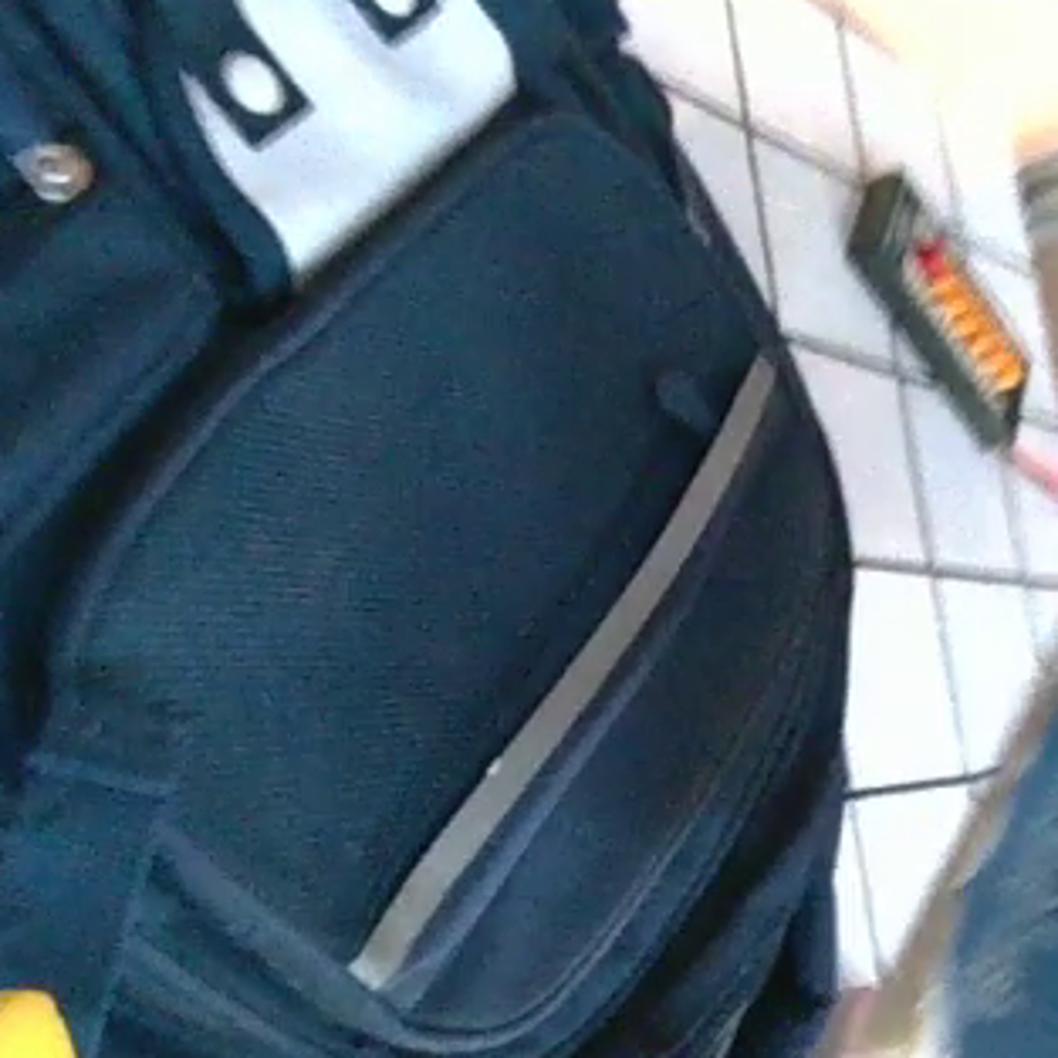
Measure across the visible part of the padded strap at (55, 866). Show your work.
Physical size ≈ 2.5 cm
Endpoints: (4, 851), (140, 891)
Size in pixels = √((140 − 4)² + (891 − 851)²) = 142 px
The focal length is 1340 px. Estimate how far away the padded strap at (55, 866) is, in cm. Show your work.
Depth = focal length × physical size / size in pixels = 1340 × 2.5 / 142 = 23.6 cm
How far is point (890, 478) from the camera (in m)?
0.634
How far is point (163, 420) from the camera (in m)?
0.279
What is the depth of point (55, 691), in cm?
24.4
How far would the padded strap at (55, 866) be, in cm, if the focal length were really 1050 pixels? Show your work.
Depth = focal length × physical size / size in pixels = 1050 × 2.5 / 142 = 18.5 cm
